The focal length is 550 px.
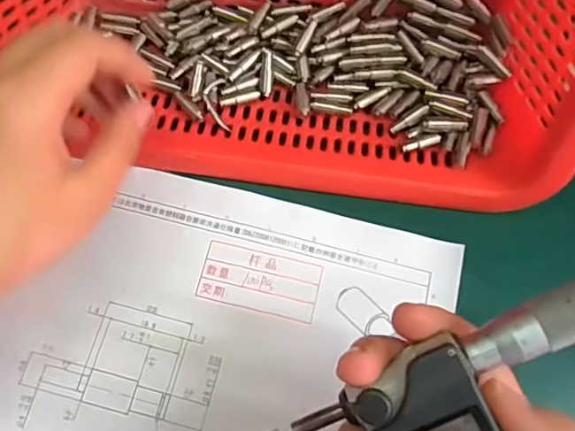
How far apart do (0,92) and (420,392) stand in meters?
0.18

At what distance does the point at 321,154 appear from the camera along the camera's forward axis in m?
0.29

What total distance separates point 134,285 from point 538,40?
9.32 inches

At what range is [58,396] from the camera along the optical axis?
10.19 inches

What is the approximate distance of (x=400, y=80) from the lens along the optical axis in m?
0.31

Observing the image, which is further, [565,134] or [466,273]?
[466,273]

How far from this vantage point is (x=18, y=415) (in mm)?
255

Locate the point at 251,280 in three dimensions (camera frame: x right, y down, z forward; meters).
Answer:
(-0.019, 0.034, 0.282)

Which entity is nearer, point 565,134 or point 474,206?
point 565,134

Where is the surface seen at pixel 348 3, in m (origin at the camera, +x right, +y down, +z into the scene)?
(0.034, -0.120, 0.310)

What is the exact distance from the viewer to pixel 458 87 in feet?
0.99

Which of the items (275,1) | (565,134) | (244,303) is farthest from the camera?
(275,1)

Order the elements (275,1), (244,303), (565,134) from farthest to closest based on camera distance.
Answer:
1. (275,1)
2. (244,303)
3. (565,134)

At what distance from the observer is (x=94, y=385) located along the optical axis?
10.31 inches

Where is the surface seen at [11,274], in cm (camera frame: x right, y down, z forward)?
(-10.5, 2.3, 20.4)

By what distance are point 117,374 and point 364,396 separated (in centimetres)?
13.4

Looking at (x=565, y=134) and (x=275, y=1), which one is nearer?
(x=565, y=134)

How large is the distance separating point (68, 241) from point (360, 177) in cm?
15.0

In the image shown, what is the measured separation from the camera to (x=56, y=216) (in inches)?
8.27

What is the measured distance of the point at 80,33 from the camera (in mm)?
204

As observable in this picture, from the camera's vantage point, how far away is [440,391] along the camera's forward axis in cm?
18.6

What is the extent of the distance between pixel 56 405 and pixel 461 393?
0.19m

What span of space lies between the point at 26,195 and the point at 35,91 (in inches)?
1.52
